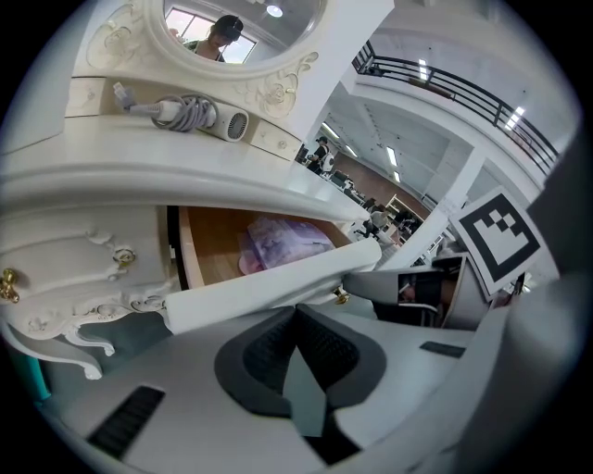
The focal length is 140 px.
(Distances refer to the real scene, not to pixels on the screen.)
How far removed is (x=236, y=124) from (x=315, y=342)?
34.4 centimetres

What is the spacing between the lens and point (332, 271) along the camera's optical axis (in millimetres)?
139

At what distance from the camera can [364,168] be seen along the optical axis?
4549 mm

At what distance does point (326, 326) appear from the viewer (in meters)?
0.076

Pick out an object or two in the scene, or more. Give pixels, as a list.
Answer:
- packet (283,243)

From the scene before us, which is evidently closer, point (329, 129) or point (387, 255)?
point (387, 255)

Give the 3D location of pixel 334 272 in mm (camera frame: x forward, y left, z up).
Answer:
(140, -41, -42)

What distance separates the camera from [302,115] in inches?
18.08

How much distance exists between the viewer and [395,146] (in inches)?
117.86

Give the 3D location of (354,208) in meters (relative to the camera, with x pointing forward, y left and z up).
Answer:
(0.326, -0.148, 0.060)

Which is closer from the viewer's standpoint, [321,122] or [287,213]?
[287,213]

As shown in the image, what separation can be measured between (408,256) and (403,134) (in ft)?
9.154

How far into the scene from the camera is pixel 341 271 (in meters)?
0.146

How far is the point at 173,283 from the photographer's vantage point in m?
0.150

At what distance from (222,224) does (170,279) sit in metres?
0.123

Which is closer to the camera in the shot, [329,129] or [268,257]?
[268,257]

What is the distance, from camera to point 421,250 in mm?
1502

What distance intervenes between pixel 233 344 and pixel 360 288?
0.131 m
